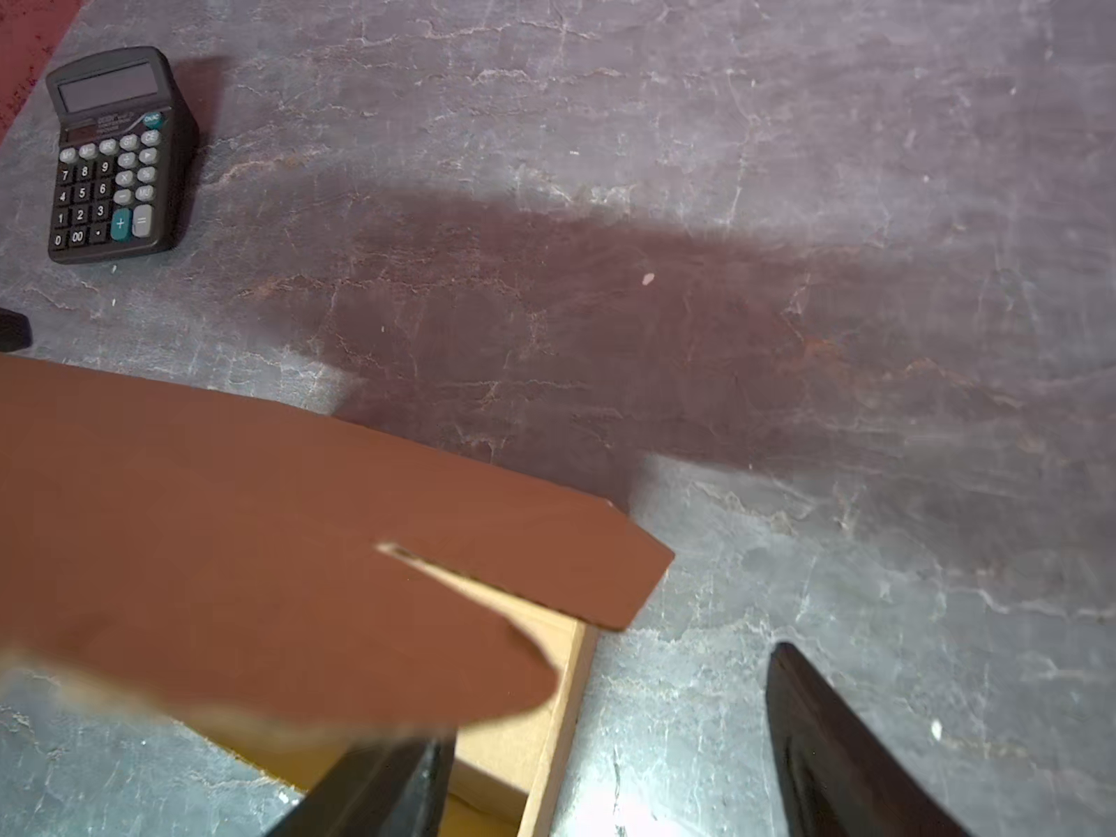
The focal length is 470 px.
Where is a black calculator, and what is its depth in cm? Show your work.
Position in the image: (128, 126)
Opposite edges: (121, 49), (123, 257)
Apparent size = sqrt((123 - 121)^2 + (257 - 49)^2) = 208 px
Actual size ≈ 15.3 cm
Depth = focal length * actual size / apparent size = 470 * 15.3 / 208 = 34.6 cm
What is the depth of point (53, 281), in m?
0.386
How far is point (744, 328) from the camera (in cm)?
24.8
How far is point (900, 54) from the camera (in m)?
0.263
